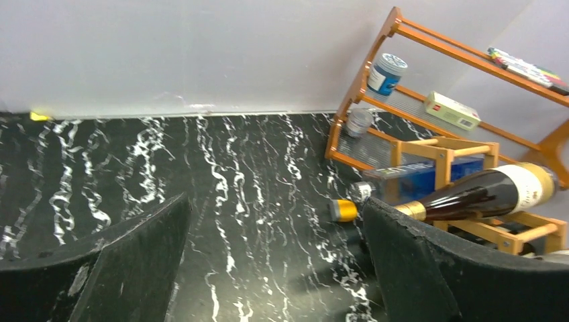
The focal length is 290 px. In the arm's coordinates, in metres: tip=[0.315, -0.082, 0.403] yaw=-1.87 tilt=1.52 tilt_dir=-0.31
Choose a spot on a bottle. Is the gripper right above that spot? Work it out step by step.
Bottle: pixel (483, 193)
Going straight down, the gripper lands at: (208, 319)
Error right in the picture ≈ 0.350 m
Error up in the picture ≈ 0.142 m
Picture right, in the arm's axes = (cos(yaw), sin(yaw)) = (cos(-1.87), sin(-1.87)) = (-0.295, -0.956)
Picture up, in the arm's axes = (-sin(yaw), cos(yaw)) = (0.956, -0.295)
Move = error right × picture right + error up × picture up = 0.350 × (-0.295, -0.956) + 0.142 × (0.956, -0.295) = (0.033, -0.376) m
Goal = tip + move = (0.315, -0.082) + (0.033, -0.376) = (0.348, -0.458) m
Distance to move = √(0.033² + (-0.376)²) = 0.377 m
Lined up (within 0.02 m)? 0.377 ≥ 0.02, so no
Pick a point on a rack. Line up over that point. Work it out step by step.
Rack: pixel (439, 149)
Going straight down, the gripper lands at: (208, 319)
Error right in the picture ≈ 0.313 m
Error up in the picture ≈ 0.225 m
Picture right, in the arm's axes = (cos(yaw), sin(yaw)) = (cos(-1.87), sin(-1.87)) = (-0.295, -0.956)
Picture up, in the arm's axes = (-sin(yaw), cos(yaw)) = (0.956, -0.295)
Move = error right × picture right + error up × picture up = 0.313 × (-0.295, -0.956) + 0.225 × (0.956, -0.295) = (0.123, -0.366) m
Goal = tip + move = (0.315, -0.082) + (0.123, -0.366) = (0.438, -0.448) m
Distance to move = √(0.123² + (-0.366)²) = 0.386 m
Lined up before moving (within 0.02 m)? 0.386 ≥ 0.02, so no
